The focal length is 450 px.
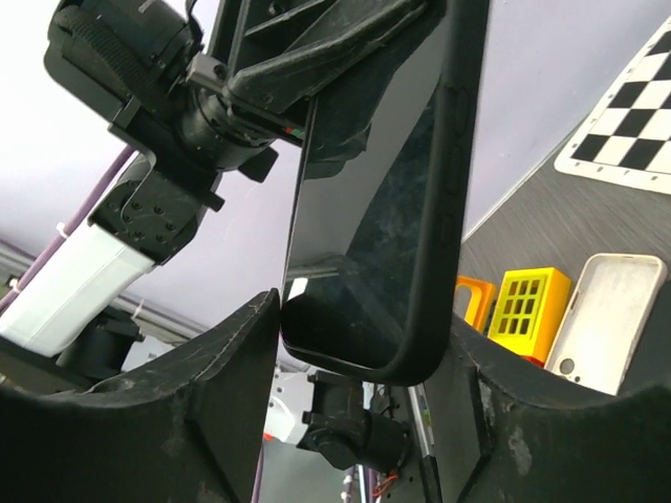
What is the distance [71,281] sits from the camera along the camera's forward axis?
0.35 metres

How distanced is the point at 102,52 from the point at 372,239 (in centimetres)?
20.1

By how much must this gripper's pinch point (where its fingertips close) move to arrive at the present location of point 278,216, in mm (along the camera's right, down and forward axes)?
(-94, -73, 577)

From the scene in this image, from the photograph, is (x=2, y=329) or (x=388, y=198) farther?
(x=2, y=329)

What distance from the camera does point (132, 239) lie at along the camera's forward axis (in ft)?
1.02

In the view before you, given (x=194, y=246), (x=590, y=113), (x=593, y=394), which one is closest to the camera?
(x=593, y=394)

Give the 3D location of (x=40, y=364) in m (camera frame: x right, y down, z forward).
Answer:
(-0.258, 0.099, 0.406)

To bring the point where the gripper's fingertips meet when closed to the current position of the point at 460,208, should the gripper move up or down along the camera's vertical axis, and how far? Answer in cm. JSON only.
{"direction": "up", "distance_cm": 2.7}

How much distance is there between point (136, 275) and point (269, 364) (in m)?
0.25

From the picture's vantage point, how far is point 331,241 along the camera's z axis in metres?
0.13

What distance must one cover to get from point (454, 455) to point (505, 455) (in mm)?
36

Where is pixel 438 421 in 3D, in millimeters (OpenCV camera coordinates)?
(26, 43, 112)

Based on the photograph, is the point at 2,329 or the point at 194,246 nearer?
the point at 2,329

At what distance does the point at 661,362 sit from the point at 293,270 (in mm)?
348

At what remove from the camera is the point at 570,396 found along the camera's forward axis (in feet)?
0.21

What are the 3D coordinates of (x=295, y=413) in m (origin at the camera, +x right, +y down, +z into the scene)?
(-0.042, 0.170, 0.478)

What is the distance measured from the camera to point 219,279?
790 millimetres

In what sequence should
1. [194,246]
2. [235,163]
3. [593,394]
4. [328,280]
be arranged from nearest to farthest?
1. [593,394]
2. [328,280]
3. [235,163]
4. [194,246]

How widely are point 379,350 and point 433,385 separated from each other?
2.5cm

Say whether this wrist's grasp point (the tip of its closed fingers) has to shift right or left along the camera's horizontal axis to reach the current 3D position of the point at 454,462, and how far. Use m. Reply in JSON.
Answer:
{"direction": "right", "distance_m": 0.021}

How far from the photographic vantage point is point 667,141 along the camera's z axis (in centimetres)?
44.5

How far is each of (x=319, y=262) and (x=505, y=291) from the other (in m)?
0.41

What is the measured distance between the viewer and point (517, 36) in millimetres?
586

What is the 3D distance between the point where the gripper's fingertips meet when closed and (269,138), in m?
0.13

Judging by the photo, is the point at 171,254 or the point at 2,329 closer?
the point at 171,254

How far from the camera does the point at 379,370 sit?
0.335ft

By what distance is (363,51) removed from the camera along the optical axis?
0.14 metres
